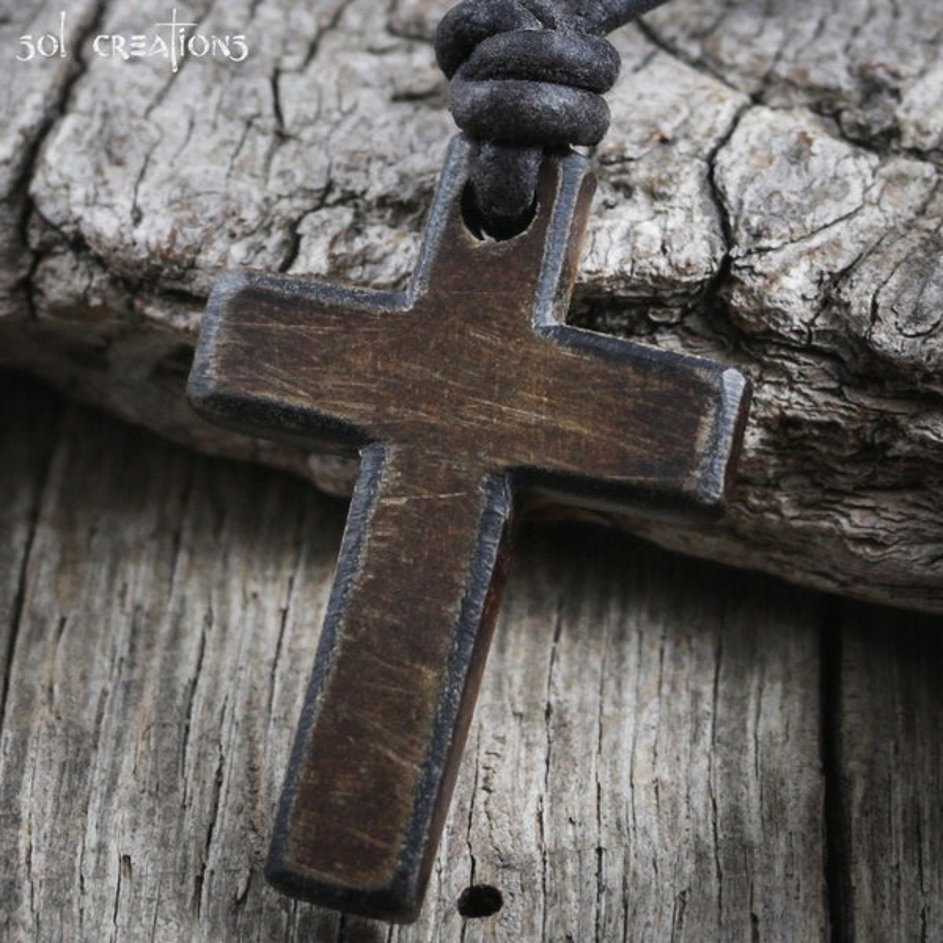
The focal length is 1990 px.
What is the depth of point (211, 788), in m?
0.12
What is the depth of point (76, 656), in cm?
12.6
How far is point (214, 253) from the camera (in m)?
0.12
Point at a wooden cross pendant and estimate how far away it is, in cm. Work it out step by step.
Location: (440, 497)
Endpoints: (327, 899), (554, 157)
Apparent size = √((554 − 327)² + (899 − 157)²) = 776 px
Real size ≈ 4.3 cm
Depth = focal length × real size ÷ apparent size = 1990 × 4.3 ÷ 776 = 11.0 cm
